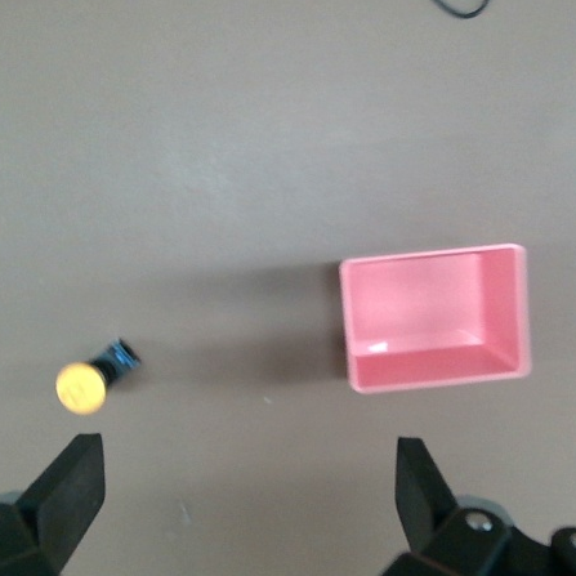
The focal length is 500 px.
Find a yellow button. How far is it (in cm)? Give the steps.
Pixel: (80, 382)
Edges: (81, 364), (81, 414)
Size in pixels = 414 - 364 = 50 px
Actual size ~ 4.0 cm
Distance = focal length * actual size / size in pixels = 500 * 4.0 / 50 = 40.0 cm
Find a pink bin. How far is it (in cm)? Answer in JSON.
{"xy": [434, 318], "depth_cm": 46.6}
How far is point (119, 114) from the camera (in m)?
0.441
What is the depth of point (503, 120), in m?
0.448
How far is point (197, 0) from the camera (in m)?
0.432
